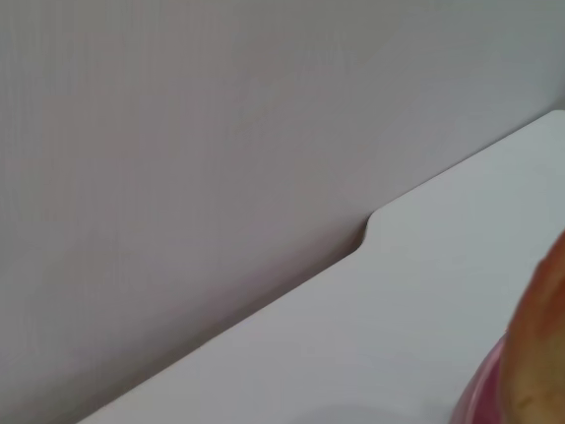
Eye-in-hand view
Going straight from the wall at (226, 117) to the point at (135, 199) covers 6.5 centimetres.
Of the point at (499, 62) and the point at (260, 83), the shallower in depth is the point at (260, 83).
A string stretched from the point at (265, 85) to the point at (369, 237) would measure 21.3 centimetres.
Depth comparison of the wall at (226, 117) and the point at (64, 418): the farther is the point at (64, 418).
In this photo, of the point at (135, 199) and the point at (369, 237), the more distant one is the point at (369, 237).
